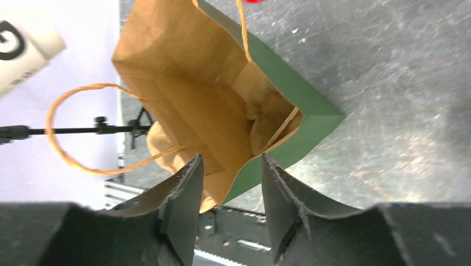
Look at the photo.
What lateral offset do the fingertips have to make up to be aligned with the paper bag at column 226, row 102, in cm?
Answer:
Left by 1.2 centimeters
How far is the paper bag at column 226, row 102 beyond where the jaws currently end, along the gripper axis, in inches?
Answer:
8.7 inches
